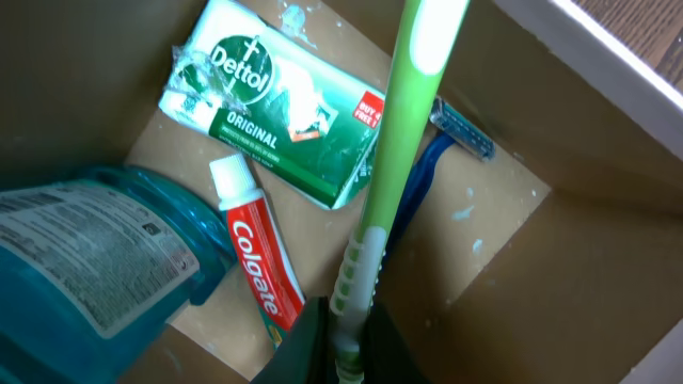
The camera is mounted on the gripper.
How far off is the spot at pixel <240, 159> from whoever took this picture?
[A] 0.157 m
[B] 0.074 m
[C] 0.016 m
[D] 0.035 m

A

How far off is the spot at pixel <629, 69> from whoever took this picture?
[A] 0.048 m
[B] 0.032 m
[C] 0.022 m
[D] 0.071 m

D

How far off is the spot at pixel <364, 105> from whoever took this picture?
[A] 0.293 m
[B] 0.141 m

B

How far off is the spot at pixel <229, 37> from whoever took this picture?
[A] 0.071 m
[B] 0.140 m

B

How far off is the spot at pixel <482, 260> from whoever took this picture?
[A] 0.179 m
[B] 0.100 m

A

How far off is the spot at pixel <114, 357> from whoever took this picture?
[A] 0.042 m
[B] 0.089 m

B

